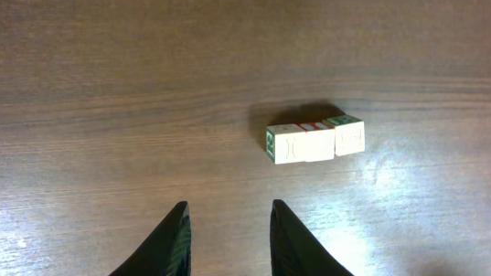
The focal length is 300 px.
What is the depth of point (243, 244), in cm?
32.7
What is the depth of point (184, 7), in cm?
26.5
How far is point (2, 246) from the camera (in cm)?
28.1
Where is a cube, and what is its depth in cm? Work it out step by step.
Location: (346, 124)
Opposite edges: (341, 115), (349, 154)
Size in pixels = sqrt((349 - 341)**2 + (154 - 115)**2) = 40 px
Physical size ~ 3.9 cm
Depth = focal length * physical size / size in pixels = 300 * 3.9 / 40 = 29.2 cm
